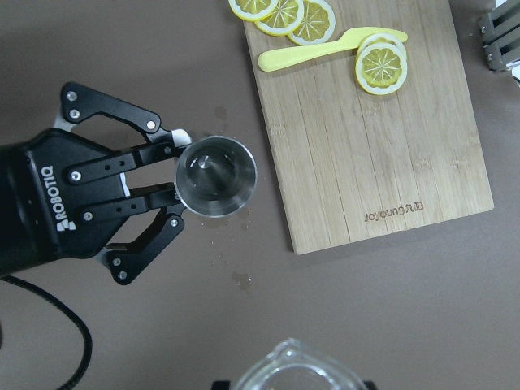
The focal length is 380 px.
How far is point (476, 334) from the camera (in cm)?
45.4
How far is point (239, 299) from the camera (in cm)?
43.7
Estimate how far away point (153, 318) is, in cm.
43.1
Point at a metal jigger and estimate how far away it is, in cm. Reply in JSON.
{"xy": [215, 178], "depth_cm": 23.6}
